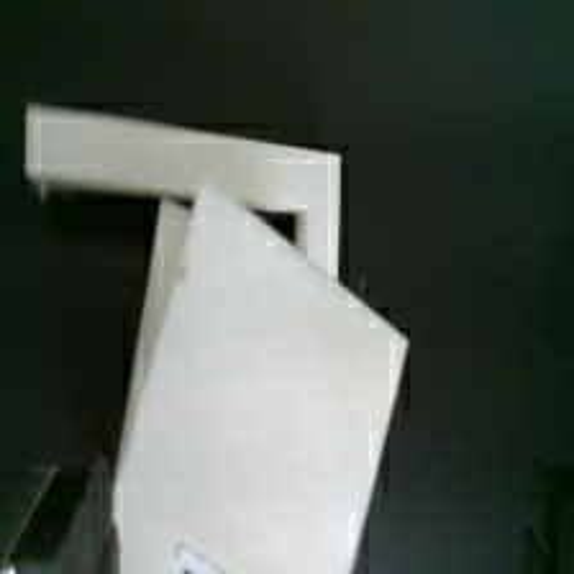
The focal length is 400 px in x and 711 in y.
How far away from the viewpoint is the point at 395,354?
107mm

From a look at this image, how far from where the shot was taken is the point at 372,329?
10.5 cm

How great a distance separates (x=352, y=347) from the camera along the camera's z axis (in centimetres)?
10.5

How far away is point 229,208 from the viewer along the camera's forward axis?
0.330 ft

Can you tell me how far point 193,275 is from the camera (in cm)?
9.9
